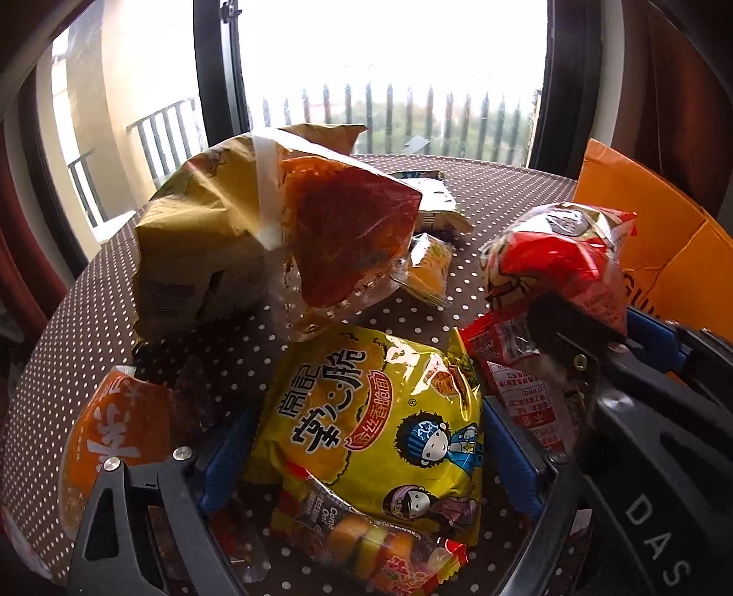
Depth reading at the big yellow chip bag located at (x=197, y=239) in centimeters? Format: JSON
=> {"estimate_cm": 6.6}
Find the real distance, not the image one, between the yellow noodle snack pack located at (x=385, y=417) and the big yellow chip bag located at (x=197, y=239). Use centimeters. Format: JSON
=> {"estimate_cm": 8.0}
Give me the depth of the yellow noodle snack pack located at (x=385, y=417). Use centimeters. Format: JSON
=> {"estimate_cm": 8.9}
